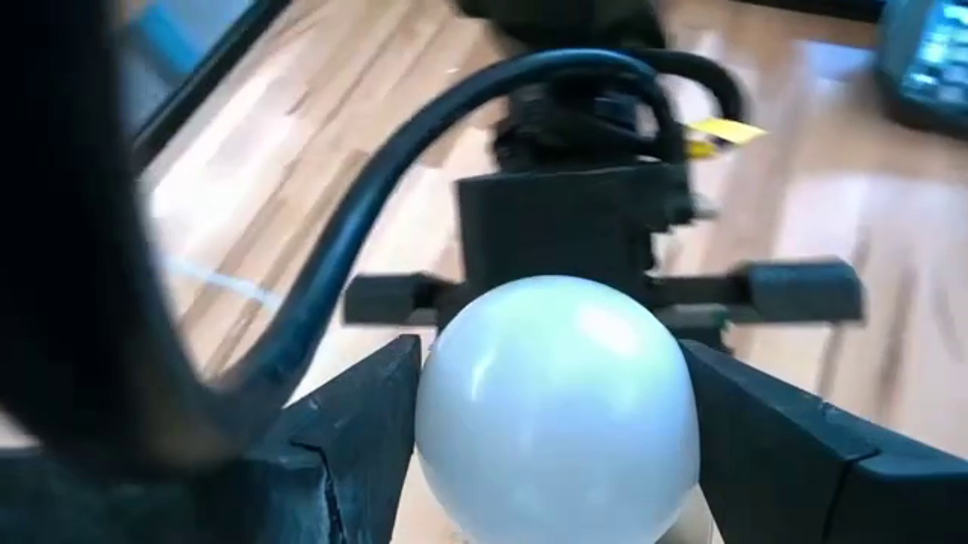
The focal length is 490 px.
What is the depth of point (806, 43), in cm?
39.7
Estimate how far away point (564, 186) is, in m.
0.143
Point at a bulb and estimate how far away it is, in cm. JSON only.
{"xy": [560, 428], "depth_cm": 8.3}
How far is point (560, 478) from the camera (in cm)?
8.3
